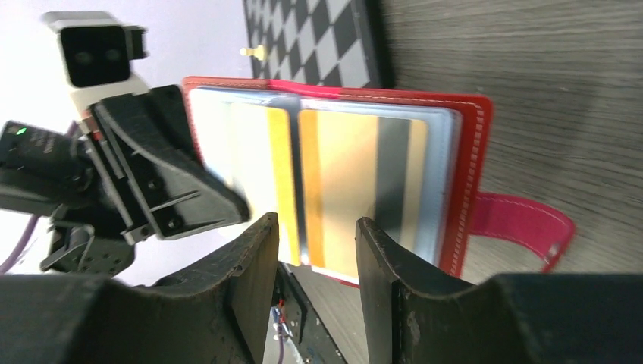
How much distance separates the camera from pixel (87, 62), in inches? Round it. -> 8 in
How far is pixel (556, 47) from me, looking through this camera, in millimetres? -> 146 mm
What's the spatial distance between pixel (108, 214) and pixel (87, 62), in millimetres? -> 143 mm
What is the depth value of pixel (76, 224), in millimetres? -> 281 mm
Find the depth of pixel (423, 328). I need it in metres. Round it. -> 0.05 m
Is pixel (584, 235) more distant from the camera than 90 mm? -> Yes
